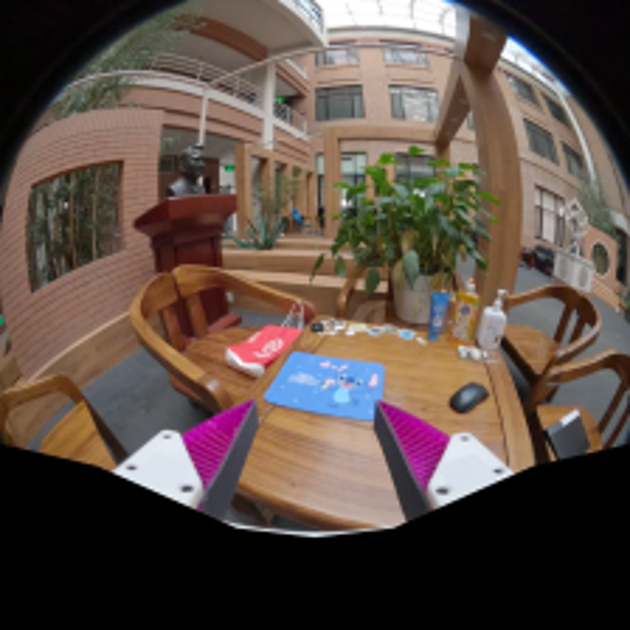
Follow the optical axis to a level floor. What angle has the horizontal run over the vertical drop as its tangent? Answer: Around 65°.
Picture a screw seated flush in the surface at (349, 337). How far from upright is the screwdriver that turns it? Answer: Around 0°.
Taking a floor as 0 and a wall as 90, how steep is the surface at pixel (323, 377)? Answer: Around 1°.
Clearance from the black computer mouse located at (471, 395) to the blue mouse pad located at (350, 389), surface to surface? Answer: Around 7 inches.
